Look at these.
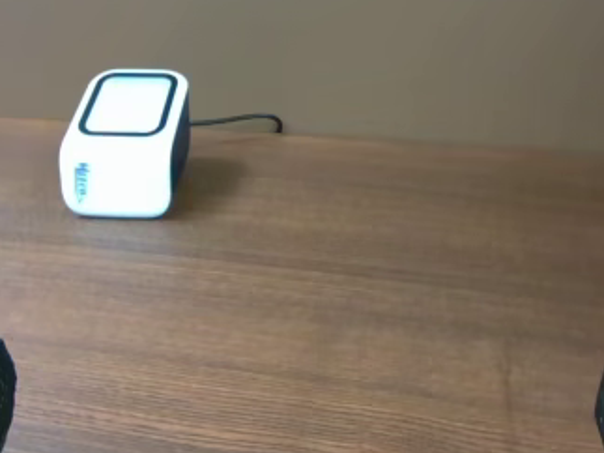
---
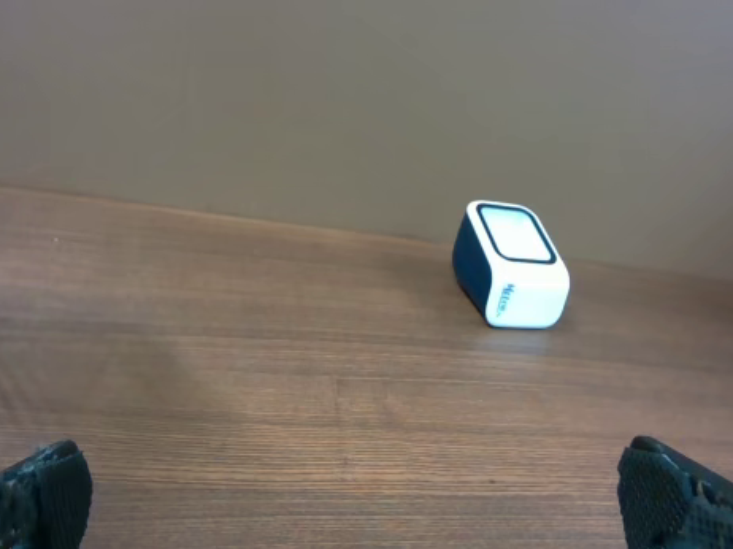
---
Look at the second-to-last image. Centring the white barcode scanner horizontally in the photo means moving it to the right.
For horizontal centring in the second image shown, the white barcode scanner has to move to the left.
